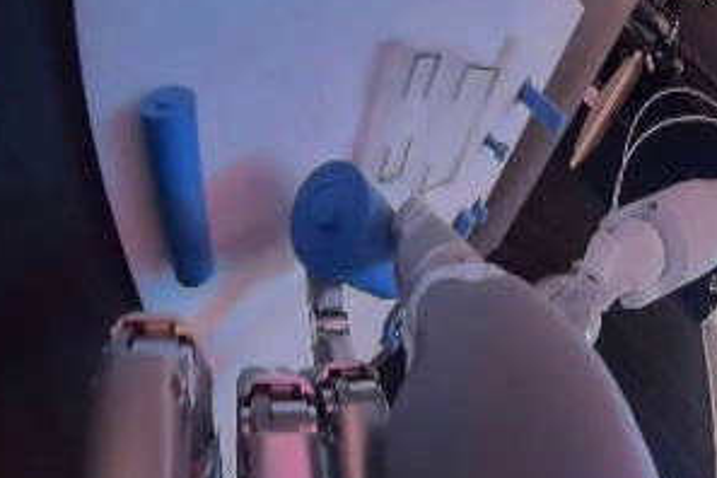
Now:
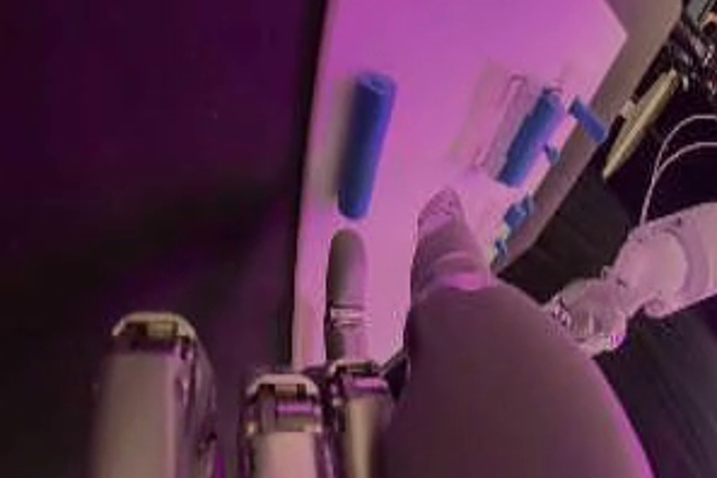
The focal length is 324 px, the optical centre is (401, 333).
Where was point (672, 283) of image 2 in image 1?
[649, 271]
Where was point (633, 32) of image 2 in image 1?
[591, 3]
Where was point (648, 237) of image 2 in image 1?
[619, 225]
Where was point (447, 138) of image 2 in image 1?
[341, 148]
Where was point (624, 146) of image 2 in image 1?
[590, 134]
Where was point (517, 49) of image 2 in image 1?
[428, 21]
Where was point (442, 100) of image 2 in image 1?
[318, 99]
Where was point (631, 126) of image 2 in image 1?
[597, 113]
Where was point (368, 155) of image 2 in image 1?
[177, 204]
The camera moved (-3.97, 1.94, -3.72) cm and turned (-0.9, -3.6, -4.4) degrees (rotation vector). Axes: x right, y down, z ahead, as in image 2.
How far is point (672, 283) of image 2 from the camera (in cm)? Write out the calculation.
Same point in image 1: (649, 271)
Lens distortion: too large to triangulate
Estimated depth ≈ 34.6 cm
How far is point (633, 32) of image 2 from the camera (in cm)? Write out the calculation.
Same point in image 1: (591, 3)
Lens distortion: too large to triangulate
Estimated depth ≈ 27.8 cm
